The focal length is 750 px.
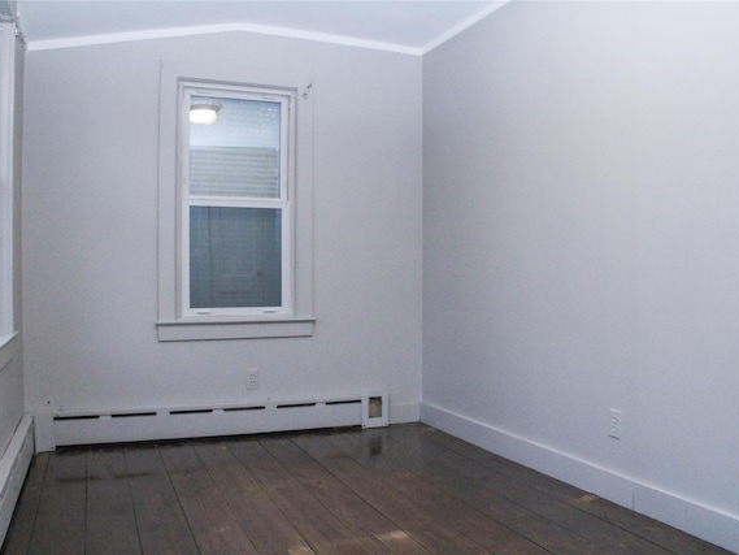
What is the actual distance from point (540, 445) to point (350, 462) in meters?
0.97

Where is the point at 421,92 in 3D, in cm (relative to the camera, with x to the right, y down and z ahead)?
(34, -121, 489)

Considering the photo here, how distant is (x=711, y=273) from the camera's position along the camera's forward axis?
2654 millimetres

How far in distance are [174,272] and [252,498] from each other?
1.59 meters

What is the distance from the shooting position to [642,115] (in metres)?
2.98

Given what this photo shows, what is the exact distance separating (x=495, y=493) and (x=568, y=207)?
52.5 inches

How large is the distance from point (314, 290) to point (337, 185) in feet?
2.20

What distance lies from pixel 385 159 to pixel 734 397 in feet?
9.04

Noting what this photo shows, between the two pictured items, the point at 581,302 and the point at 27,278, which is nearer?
the point at 581,302

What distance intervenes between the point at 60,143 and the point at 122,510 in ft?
6.86

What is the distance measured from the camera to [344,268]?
4679 millimetres

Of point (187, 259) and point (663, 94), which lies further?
point (187, 259)

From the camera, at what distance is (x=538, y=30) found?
12.0 feet

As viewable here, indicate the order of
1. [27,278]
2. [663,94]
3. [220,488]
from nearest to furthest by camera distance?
[663,94] < [220,488] < [27,278]

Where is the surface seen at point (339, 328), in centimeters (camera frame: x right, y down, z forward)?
(-19, 32, 467)

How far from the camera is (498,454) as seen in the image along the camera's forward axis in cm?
395

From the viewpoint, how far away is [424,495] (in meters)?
3.25

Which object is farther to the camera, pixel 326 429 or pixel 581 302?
pixel 326 429

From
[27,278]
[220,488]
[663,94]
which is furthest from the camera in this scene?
[27,278]

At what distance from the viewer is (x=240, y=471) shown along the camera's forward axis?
3.68 metres

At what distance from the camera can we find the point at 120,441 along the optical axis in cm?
422

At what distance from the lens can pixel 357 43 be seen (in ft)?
15.5

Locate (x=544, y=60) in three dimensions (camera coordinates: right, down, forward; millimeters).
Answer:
(851, -1053, 3605)
